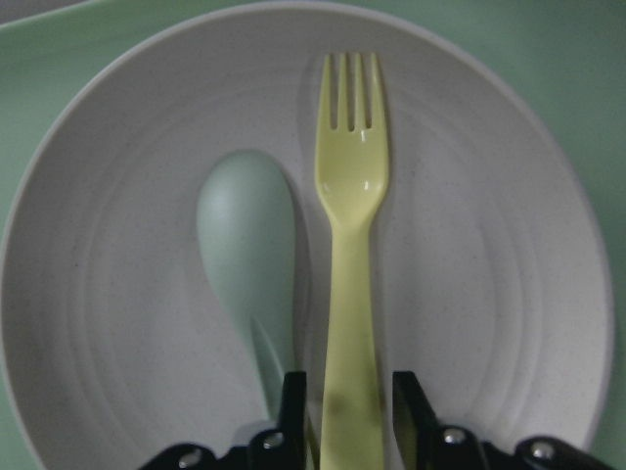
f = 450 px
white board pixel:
not found
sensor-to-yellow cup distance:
no yellow cup in view
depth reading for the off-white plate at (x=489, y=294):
15.7 centimetres
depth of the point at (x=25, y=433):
15.6 centimetres
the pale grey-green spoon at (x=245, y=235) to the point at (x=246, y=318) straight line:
2.9 centimetres
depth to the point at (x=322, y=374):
16.5 centimetres
